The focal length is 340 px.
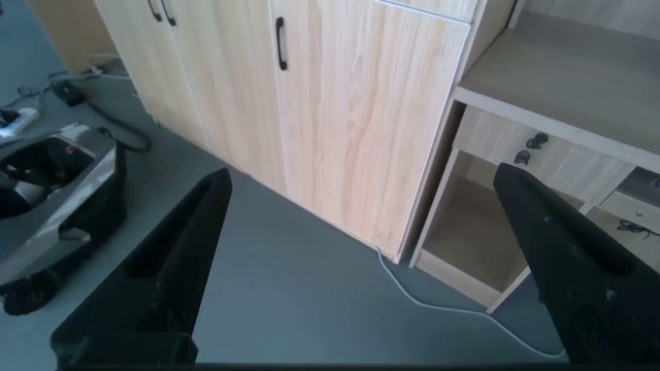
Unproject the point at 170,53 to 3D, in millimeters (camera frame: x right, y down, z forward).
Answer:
(-473, -422, 1004)

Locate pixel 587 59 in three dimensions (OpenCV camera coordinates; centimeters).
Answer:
(52.9, -27.4, 67.8)

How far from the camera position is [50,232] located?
86.8 centimetres

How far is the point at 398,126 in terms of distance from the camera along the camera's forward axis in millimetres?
724

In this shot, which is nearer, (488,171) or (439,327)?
(439,327)

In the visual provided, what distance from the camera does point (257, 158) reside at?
1.101m

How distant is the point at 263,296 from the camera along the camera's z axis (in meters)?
1.005

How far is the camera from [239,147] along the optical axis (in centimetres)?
112.0

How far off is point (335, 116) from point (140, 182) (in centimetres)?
81.6

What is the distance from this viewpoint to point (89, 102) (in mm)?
1444

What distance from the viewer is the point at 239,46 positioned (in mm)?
831

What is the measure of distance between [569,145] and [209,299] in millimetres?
955

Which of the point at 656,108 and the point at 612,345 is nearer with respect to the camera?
the point at 612,345

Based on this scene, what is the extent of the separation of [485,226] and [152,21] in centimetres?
116.7

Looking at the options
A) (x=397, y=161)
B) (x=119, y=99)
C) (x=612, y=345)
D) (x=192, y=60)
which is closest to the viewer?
(x=612, y=345)

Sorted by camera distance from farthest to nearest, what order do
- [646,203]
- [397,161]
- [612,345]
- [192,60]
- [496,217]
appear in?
[496,217] → [192,60] → [397,161] → [646,203] → [612,345]

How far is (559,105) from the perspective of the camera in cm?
57.9

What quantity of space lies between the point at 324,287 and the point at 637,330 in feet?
3.276

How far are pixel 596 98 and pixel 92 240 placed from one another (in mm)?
1293

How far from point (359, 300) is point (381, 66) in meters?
0.670

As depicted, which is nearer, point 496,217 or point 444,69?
point 444,69

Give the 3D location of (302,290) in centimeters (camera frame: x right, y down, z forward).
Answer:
(-7.7, 29.4, 102.0)

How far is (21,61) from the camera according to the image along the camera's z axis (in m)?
1.657
